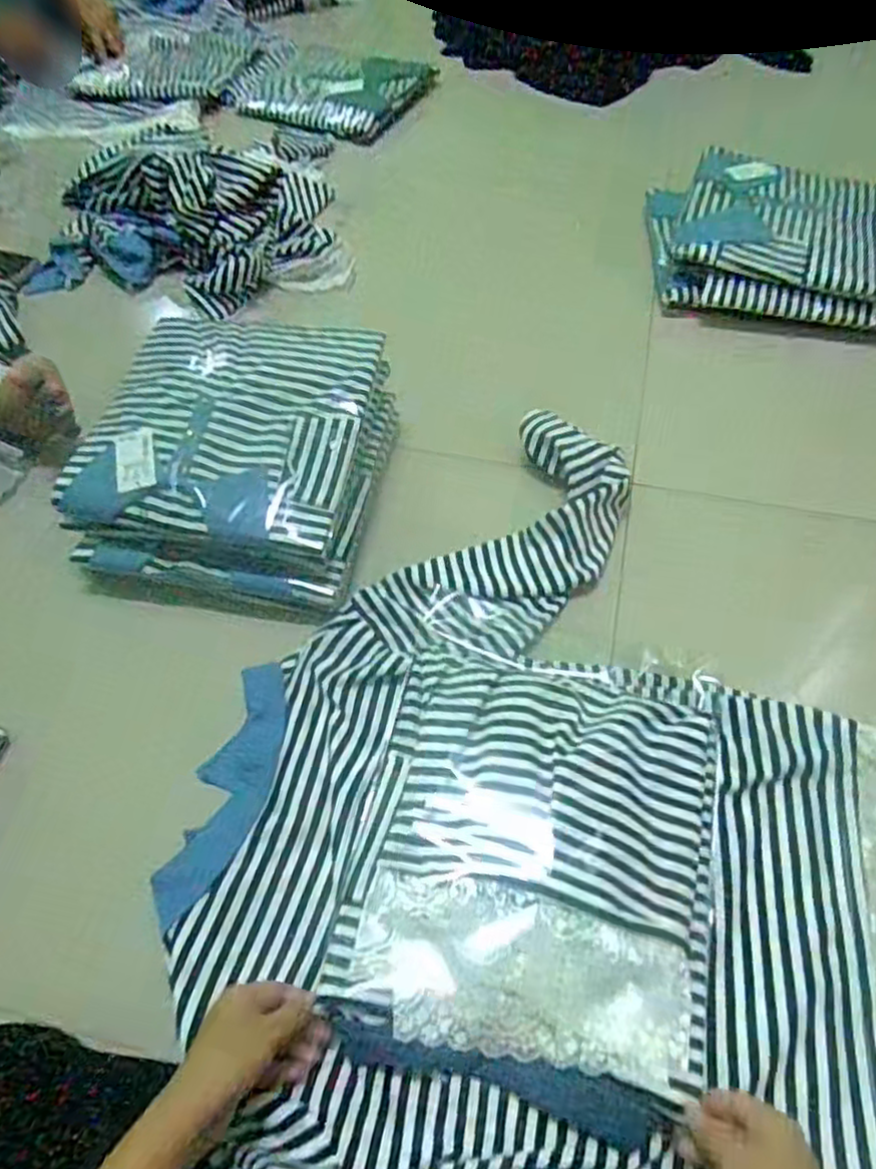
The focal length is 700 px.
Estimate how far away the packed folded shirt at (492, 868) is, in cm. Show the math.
Edges: (605, 670), (495, 1084)
True size: about 33.1 cm
Size in pixels = sqrt((605 - 495)^2 + (1084 - 670)^2) = 428 px
Distance from the camera = focal length * true size / size in pixels = 700 * 33.1 / 428 = 54.1 cm
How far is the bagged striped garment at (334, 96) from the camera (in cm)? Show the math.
Edges: (235, 84), (413, 106)
True size: about 32.6 cm
Size in pixels = sqrt((413 - 235)^2 + (106 - 84)^2) = 179 px
Distance from the camera = focal length * true size / size in pixels = 700 * 32.6 / 179 = 127.5 cm
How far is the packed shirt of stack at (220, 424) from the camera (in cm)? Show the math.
Edges: (57, 510), (383, 336)
True size: about 37.1 cm
Size in pixels = sqrt((383 - 57)^2 + (510 - 336)^2) = 370 px
Distance from the camera = focal length * true size / size in pixels = 700 * 37.1 / 370 = 70.2 cm
